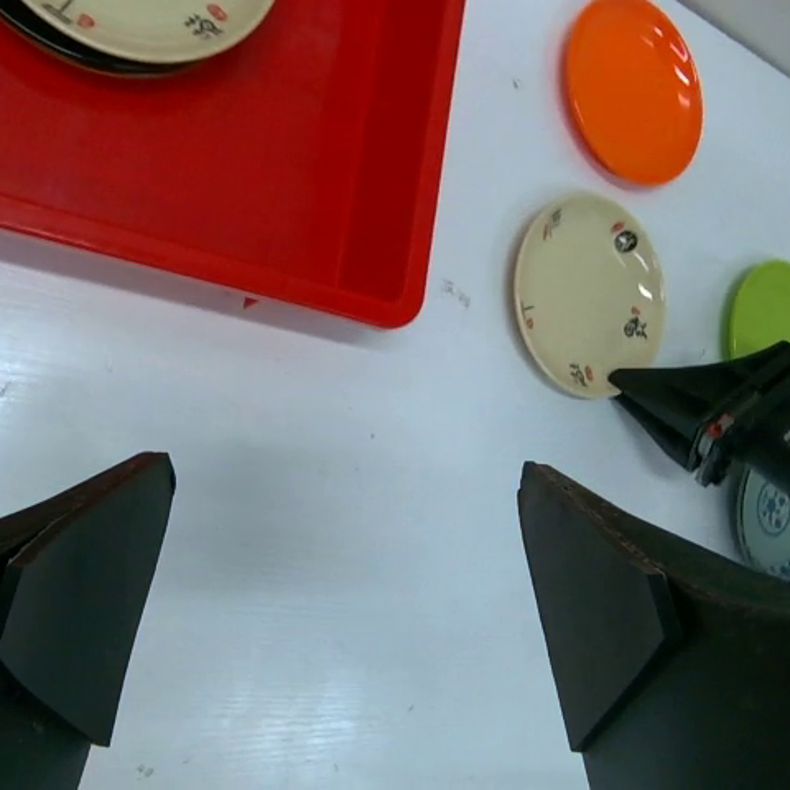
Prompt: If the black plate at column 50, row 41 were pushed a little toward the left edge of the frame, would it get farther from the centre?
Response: yes

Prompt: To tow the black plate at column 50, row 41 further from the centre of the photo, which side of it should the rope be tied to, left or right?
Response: left

